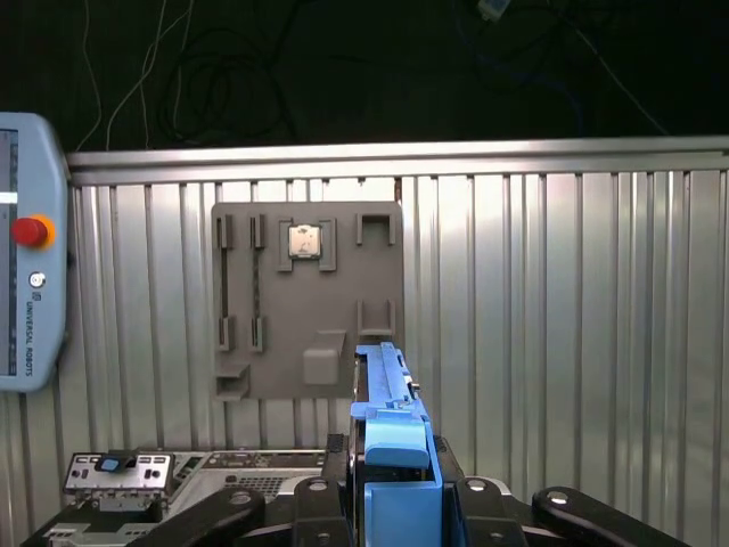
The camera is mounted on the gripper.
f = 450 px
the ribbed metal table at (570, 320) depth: 506 millimeters
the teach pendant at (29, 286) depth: 472 millimeters
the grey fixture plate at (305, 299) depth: 494 millimeters
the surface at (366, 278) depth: 493 millimeters
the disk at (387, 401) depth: 147 millimeters
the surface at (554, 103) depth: 1314 millimeters
